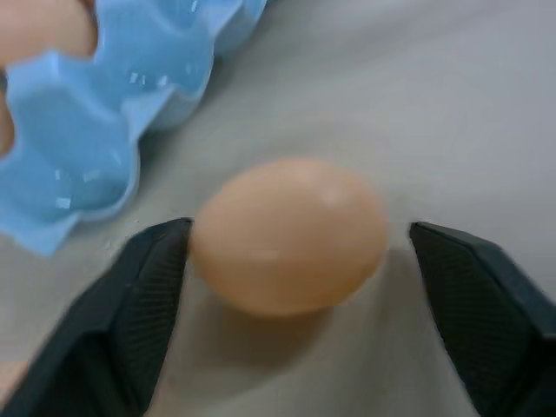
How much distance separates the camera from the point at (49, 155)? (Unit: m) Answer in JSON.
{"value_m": 0.110}
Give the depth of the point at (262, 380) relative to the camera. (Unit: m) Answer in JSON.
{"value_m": 0.087}
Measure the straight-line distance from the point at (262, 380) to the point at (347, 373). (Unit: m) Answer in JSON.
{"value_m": 0.022}
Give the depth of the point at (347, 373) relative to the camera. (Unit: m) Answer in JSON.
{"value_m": 0.086}
